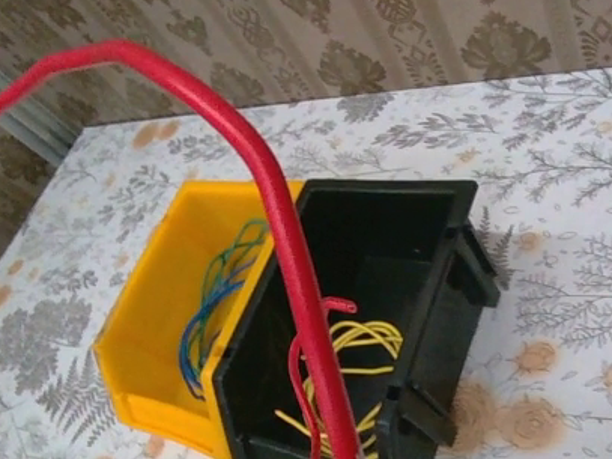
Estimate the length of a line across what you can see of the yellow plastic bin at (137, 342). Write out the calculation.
Physical size ≈ 18.2 cm
Edge pixels: (156, 434), (205, 181)
Apparent size = √((205 - 156)² + (434 - 181)²) = 258 px
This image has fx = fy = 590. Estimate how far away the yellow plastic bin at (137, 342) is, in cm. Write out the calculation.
Depth = focal length · physical size / apparent size = 590 · 18.2 / 258 = 41.6 cm
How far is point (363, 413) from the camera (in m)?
0.365
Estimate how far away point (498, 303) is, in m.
0.365
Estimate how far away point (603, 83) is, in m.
0.409
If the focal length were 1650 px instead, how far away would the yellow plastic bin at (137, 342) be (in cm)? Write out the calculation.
Depth = focal length · physical size / apparent size = 1650 · 18.2 / 258 = 116.4 cm
